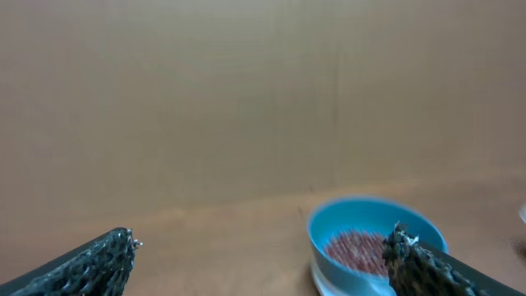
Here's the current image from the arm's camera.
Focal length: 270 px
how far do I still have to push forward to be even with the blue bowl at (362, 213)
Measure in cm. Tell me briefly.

The blue bowl at (362, 213) is 27.2 cm ahead.

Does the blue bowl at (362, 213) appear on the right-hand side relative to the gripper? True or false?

true

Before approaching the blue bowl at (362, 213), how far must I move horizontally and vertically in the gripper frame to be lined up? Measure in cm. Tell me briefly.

Move 16.0 cm right and 21.1 cm down.

